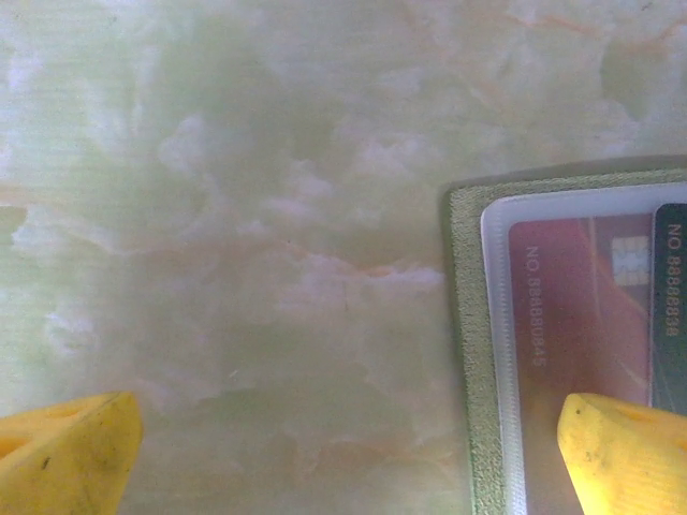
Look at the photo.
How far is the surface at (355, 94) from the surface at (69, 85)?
Approx. 7.0 cm
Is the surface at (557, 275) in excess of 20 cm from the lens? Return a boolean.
False
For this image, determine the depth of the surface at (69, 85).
Approx. 10.2 cm
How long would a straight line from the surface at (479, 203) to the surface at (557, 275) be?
Approx. 2.6 cm
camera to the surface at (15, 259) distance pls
Approx. 10.1 cm
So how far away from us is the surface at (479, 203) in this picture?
Approx. 10.4 cm
